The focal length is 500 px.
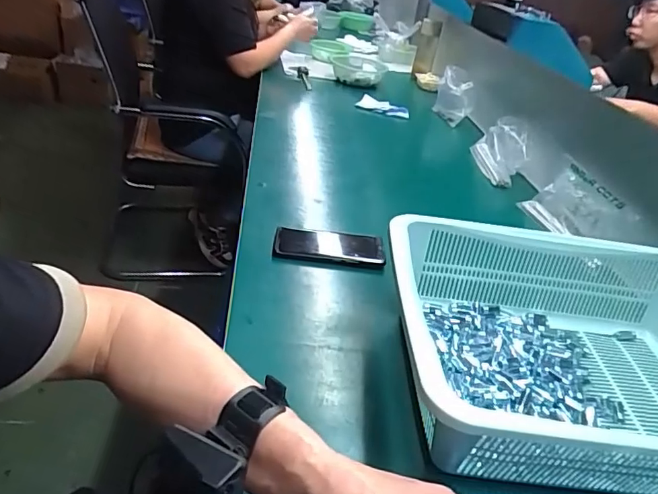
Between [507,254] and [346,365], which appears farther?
[507,254]

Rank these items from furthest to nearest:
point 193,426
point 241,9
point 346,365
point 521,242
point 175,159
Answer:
point 175,159 → point 241,9 → point 521,242 → point 346,365 → point 193,426

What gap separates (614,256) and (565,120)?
28.87 inches

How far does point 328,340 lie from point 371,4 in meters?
2.452

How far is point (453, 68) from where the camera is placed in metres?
1.377

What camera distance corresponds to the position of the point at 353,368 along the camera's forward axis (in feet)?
1.826

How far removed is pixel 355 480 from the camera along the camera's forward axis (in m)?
0.319

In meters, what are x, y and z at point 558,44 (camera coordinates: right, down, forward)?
(0.645, -0.569, 1.404)

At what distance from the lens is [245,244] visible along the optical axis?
723mm

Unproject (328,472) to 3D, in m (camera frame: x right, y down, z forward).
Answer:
(0.000, 0.147, 0.326)

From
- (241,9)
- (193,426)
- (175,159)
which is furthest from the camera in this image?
(175,159)

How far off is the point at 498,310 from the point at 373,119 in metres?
0.886

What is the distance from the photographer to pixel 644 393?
59.7 centimetres

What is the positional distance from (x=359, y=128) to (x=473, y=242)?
89.0 centimetres

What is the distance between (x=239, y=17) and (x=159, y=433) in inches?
52.39

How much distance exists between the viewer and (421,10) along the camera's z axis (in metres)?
2.239

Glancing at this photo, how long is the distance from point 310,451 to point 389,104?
1.204m

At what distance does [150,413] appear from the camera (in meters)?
0.381

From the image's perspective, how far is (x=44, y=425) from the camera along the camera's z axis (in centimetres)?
127.9

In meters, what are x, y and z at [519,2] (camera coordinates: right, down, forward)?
(0.560, -0.720, 1.469)

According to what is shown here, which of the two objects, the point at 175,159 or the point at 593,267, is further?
the point at 175,159

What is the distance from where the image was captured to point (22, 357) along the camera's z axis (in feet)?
1.087

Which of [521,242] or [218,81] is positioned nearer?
[521,242]
